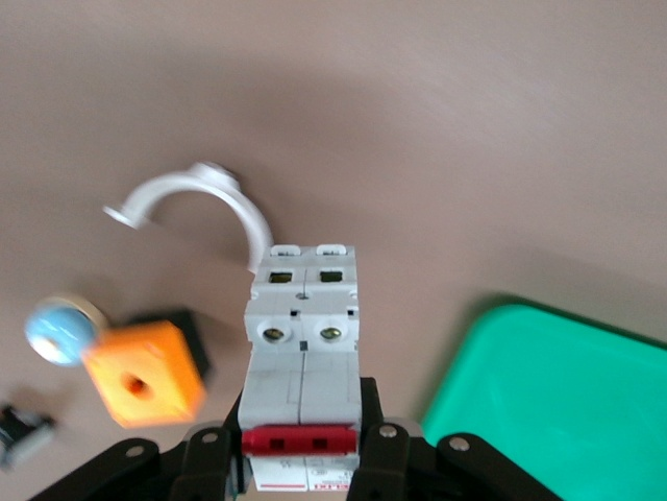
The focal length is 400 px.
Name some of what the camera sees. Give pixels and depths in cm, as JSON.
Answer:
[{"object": "breaker", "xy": [303, 346], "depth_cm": 12.6}, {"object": "green tray", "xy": [563, 397], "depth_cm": 37.3}]

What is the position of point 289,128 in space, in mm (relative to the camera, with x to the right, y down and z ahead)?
(-36, -94, 308)

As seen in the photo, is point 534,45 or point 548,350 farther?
point 548,350

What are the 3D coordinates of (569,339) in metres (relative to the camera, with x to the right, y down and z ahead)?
(0.204, 0.076, 0.350)

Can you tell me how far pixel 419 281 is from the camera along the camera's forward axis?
1.131 ft

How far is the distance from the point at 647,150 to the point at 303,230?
0.861ft

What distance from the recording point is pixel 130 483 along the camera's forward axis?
0.100m

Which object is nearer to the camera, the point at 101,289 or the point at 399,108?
the point at 399,108

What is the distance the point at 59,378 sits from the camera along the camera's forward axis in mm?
429

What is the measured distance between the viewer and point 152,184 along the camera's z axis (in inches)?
12.55

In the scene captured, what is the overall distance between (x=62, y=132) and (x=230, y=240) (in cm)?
16.1

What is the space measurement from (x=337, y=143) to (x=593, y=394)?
0.325 meters

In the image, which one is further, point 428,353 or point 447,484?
point 428,353

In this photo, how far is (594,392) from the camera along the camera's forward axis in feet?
1.207

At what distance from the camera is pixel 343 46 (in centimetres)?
28.3

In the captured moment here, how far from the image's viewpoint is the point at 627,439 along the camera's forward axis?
384 mm

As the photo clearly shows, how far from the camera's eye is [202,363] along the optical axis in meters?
0.383

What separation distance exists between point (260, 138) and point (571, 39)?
0.748 ft
